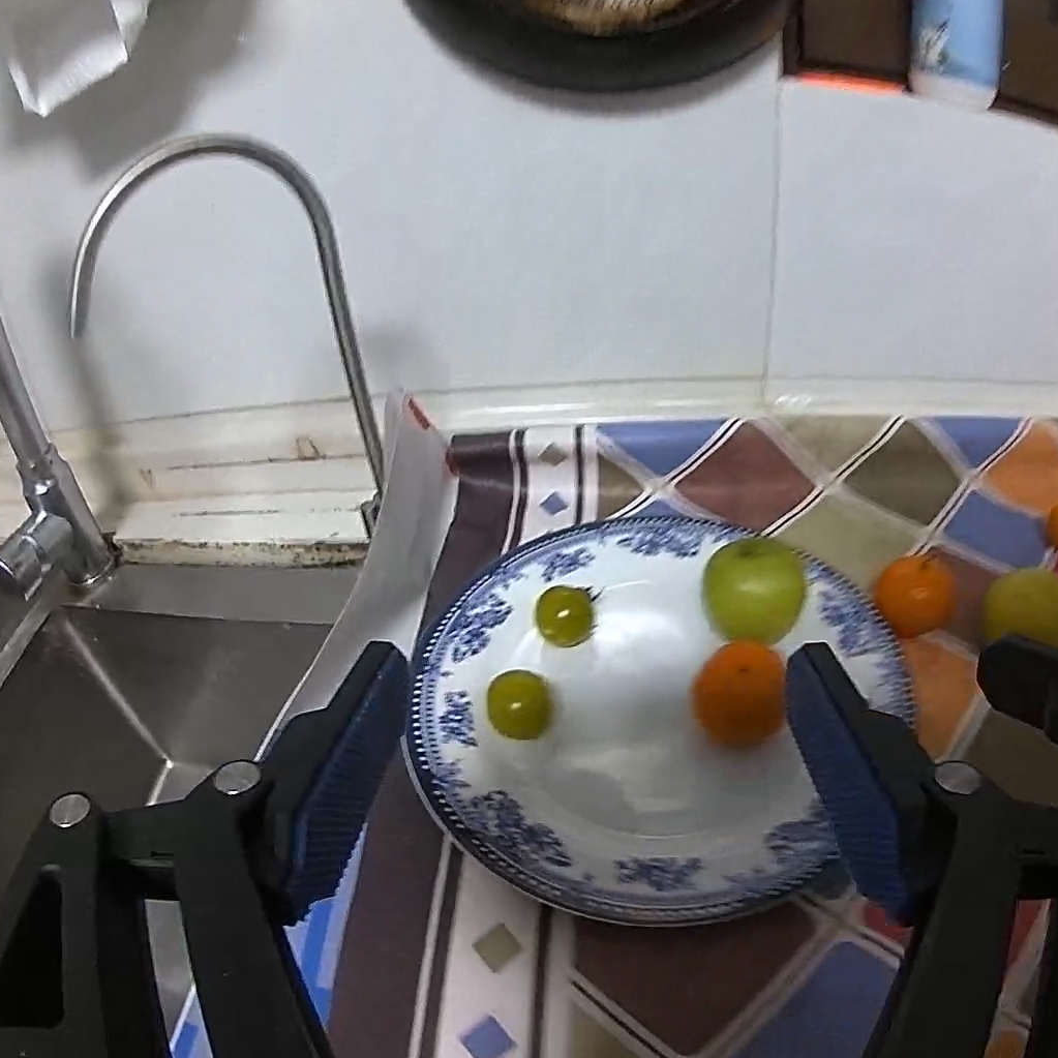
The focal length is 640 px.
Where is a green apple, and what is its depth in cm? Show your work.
Pixel: (750, 579)
Edges: (702, 590), (805, 590)
Size in pixels = 805 - 702 = 103 px
Real size ≈ 4.6 cm
Distance = focal length * real size / size in pixels = 640 * 4.6 / 103 = 28.6 cm
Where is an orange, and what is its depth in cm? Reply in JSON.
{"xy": [738, 687], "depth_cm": 23.2}
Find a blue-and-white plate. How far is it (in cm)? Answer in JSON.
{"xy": [624, 817], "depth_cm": 21.7}
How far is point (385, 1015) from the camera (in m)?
0.151
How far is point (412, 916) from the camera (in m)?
0.185
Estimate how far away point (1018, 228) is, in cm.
32.6
